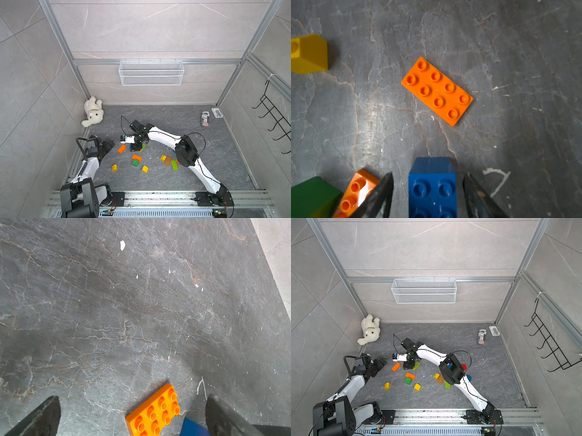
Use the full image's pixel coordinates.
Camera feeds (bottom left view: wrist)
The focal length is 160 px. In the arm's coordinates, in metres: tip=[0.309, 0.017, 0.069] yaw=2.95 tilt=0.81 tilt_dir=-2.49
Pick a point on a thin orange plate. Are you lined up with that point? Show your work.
Thin orange plate: pixel (152, 417)
Where the gripper would land if it went straight down: (97, 383)
Gap right in the picture ≈ 0.056 m
Gap up in the picture ≈ -0.038 m
Picture right, in the arm's axes = (cos(yaw), sin(yaw)) = (cos(2.95), sin(2.95)) = (-0.982, 0.190)
Picture up, in the arm's axes = (-sin(yaw), cos(yaw)) = (-0.190, -0.982)
Move = gap right × picture right + gap up × picture up = 0.056 × (-0.982, 0.190) + (-0.038) × (-0.190, -0.982) = (-0.048, 0.048) m
Goal = tip + move = (0.309, 0.017) + (-0.048, 0.048) = (0.261, 0.065) m
Distance to move = √((-0.048)² + 0.048²) = 0.068 m
Lined up (within 0.02 m)? 0.068 ≥ 0.02, so no
